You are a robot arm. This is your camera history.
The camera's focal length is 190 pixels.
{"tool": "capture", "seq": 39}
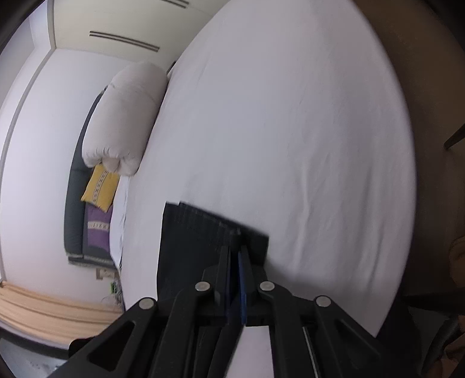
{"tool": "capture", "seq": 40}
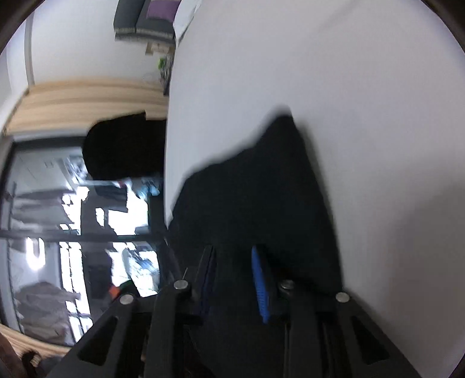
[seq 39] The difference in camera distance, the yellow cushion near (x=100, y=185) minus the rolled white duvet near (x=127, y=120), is 0.645 m.
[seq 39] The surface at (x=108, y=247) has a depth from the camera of 1.354 m.
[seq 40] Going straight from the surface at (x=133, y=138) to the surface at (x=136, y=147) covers 0.075 m.
